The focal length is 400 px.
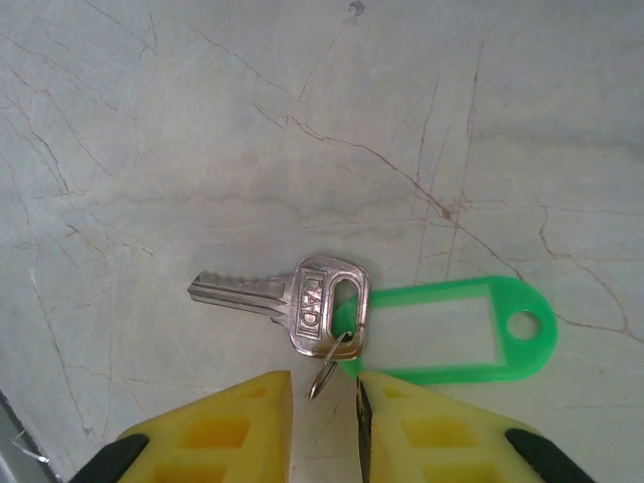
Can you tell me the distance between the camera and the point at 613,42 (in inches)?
2.99

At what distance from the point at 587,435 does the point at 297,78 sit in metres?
0.102

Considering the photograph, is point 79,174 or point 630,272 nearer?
point 630,272

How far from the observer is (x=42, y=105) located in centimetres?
13.7

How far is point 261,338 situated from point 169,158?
59 millimetres

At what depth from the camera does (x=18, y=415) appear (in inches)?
5.64

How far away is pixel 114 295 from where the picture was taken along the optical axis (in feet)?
0.410

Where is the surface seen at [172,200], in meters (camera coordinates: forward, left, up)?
(0.116, 0.043, 0.012)

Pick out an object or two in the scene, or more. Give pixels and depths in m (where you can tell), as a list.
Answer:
- green tag (443, 332): 0.088 m
- small split ring (330, 367)

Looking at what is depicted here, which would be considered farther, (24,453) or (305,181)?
(24,453)

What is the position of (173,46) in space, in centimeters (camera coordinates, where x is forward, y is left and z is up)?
(11.5, 4.2, 5.8)

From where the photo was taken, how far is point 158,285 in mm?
118

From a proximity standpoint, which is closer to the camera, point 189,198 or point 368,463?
point 368,463

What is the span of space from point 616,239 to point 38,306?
171 millimetres

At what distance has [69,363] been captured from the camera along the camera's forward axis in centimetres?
13.3

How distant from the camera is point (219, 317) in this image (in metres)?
0.110

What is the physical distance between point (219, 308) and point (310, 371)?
0.031 m

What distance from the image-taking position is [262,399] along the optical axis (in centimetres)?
7.5
